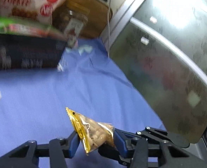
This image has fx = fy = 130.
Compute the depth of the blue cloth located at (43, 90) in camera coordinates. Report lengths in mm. The blue cloth located at (43, 90) sits 227 mm from the camera.
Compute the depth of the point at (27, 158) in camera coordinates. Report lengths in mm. The point at (27, 158) sits 60 mm from the camera.
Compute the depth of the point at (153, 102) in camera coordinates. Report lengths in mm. The point at (153, 102) sits 576 mm from the camera.
